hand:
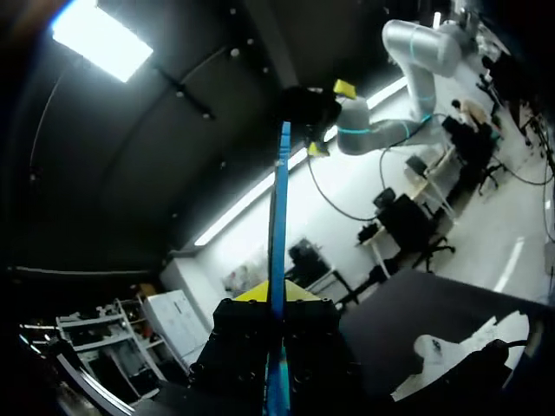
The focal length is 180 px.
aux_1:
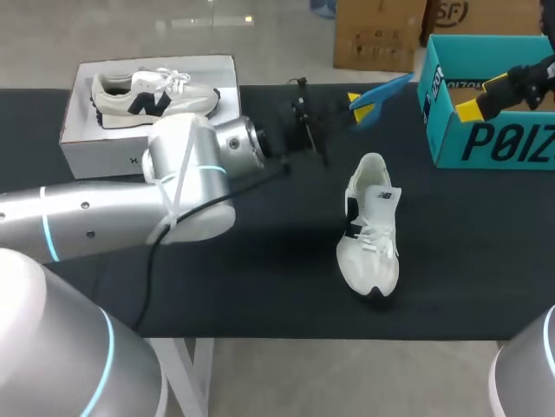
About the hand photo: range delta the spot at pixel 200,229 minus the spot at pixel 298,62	126 centimetres
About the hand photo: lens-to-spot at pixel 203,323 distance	274 centimetres
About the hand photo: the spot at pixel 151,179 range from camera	231 centimetres
